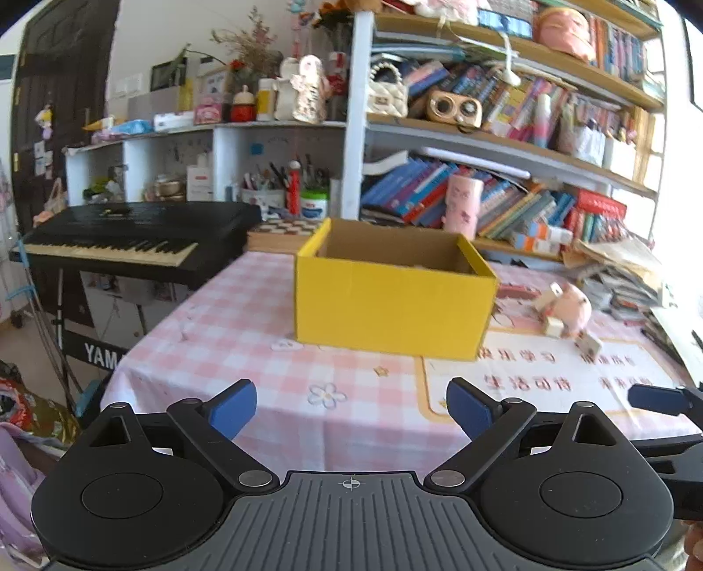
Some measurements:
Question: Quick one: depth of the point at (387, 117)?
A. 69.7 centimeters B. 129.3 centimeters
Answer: A

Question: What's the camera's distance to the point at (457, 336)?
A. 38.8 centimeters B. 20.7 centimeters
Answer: A

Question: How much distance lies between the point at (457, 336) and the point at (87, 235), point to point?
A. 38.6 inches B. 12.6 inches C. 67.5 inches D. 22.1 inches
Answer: A

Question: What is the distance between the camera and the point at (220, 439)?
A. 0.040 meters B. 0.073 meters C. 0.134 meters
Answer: B

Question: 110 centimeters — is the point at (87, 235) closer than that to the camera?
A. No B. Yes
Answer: B

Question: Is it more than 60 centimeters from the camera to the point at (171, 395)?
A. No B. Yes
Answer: A

